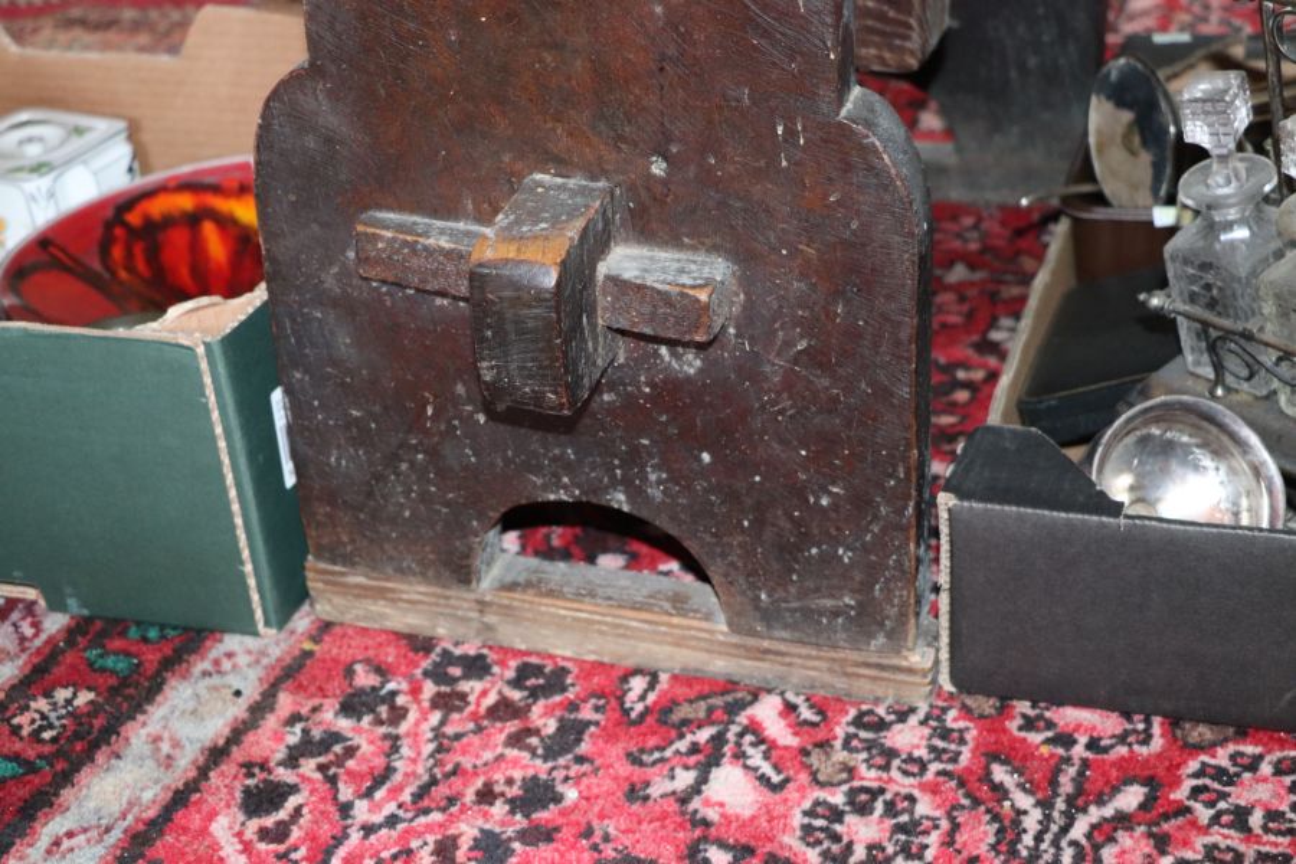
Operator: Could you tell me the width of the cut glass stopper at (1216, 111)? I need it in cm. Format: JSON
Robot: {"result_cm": 4.1}
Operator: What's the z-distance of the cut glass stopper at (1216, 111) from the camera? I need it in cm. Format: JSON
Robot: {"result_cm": 146.3}
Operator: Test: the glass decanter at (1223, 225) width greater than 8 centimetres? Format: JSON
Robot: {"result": false}
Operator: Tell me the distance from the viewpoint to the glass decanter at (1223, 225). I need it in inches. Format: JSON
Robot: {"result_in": 58.9}
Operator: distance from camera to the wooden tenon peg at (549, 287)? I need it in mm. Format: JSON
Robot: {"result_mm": 1349}
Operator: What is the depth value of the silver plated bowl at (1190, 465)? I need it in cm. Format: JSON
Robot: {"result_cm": 148.9}
